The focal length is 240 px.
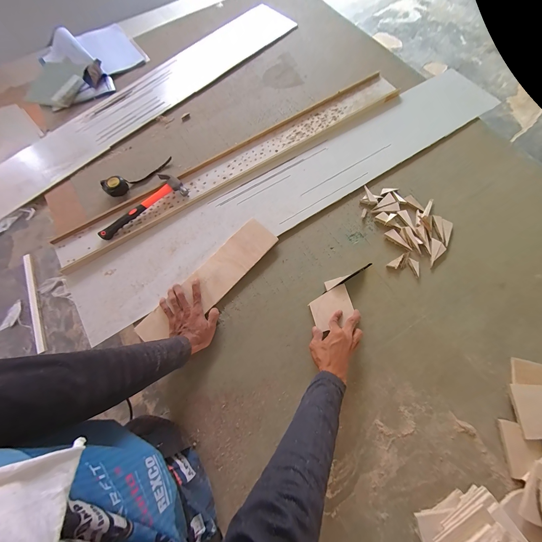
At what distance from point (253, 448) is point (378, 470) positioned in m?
0.254

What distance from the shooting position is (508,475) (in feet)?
1.506

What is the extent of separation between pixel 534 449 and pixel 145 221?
101.7cm

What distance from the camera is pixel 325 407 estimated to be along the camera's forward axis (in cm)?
39.8

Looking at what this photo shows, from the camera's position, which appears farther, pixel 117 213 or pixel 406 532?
pixel 117 213

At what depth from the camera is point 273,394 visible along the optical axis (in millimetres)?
530

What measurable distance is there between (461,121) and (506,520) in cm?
94.5

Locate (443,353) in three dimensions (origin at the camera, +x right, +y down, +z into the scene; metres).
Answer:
(0.393, 0.188, 0.539)

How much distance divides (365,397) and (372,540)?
23.6 cm

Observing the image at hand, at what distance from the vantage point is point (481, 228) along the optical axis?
2.063ft

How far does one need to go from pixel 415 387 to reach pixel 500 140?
0.773 metres

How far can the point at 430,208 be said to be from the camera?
25.44 inches

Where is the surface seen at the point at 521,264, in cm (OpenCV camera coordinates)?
(63.1, -1.5, 59.5)

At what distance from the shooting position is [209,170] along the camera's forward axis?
717 millimetres

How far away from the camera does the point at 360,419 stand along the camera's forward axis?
1.668 ft

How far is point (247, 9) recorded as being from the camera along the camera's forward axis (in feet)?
2.916

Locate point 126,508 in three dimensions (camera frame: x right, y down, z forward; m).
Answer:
(-0.166, 0.273, 0.271)

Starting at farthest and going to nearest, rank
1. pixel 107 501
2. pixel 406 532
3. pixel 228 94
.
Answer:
pixel 228 94, pixel 406 532, pixel 107 501

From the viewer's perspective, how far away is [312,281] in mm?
609

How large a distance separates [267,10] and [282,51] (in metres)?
0.203

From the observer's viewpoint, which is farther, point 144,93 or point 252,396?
point 144,93

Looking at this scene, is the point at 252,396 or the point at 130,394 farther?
the point at 252,396

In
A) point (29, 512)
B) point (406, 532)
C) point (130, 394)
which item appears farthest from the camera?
point (406, 532)
